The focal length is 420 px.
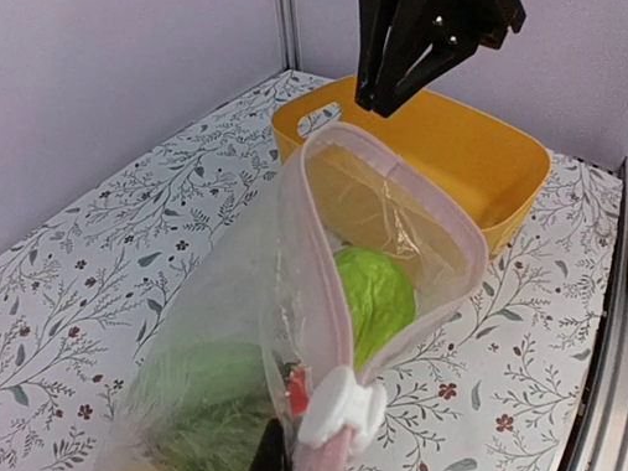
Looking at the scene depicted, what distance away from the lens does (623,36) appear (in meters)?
0.50

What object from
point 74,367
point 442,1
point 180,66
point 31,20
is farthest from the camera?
point 180,66

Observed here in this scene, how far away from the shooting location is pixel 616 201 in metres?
0.53

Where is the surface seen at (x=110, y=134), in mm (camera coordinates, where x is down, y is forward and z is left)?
(-162, 614, 327)

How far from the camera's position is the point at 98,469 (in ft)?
0.99

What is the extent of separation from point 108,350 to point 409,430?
12.29 inches

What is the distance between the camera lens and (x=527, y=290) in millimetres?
433

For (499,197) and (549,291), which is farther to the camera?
(499,197)

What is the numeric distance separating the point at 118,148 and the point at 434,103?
49.8 centimetres

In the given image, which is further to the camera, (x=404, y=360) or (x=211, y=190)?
(x=211, y=190)

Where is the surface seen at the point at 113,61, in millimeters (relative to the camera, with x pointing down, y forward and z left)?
(-269, 564, 309)

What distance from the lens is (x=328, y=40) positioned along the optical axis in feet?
2.74

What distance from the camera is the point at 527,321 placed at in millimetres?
405

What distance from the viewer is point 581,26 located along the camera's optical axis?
1.736 feet

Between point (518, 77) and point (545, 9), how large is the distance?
134 mm

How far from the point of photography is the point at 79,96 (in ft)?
1.77

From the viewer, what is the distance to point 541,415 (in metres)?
0.33

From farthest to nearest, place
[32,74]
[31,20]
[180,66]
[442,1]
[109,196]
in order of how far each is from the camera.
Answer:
[180,66] → [109,196] → [32,74] → [31,20] → [442,1]

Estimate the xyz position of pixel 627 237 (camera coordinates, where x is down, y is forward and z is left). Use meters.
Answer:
(0.007, 0.474, -0.432)

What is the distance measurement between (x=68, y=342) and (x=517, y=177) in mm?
558

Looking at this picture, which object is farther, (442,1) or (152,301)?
(152,301)

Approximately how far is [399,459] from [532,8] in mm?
668

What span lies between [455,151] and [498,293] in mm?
203
